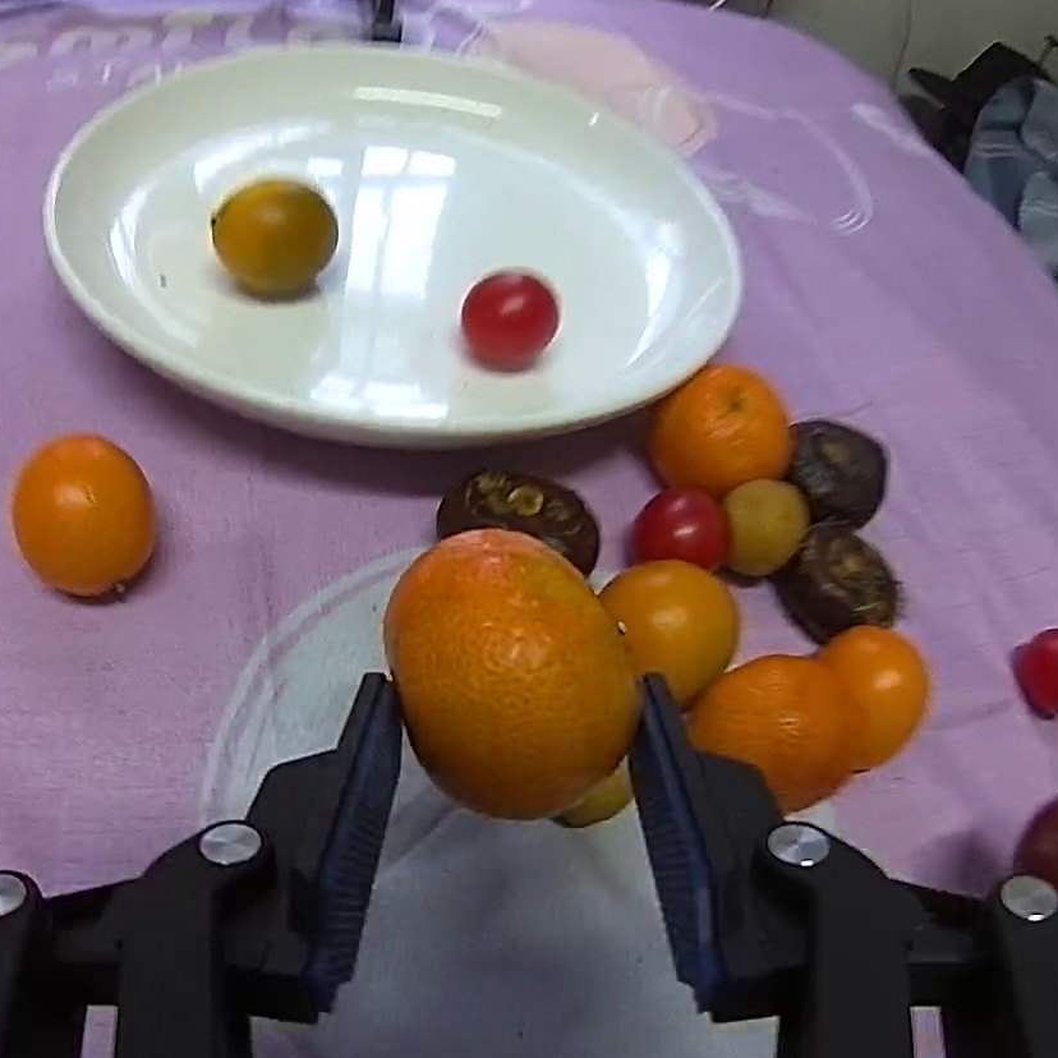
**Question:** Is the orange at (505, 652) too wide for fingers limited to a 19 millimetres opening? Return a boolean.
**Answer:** True

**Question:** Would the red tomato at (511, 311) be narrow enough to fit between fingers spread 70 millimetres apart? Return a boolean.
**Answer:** True

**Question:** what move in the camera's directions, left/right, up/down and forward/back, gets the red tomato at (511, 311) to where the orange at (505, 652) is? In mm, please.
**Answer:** 1 millimetre to the left / 78 millimetres down / 136 millimetres back

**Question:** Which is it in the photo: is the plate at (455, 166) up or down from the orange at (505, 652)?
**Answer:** Up

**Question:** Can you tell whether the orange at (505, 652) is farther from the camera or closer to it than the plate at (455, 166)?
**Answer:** Closer

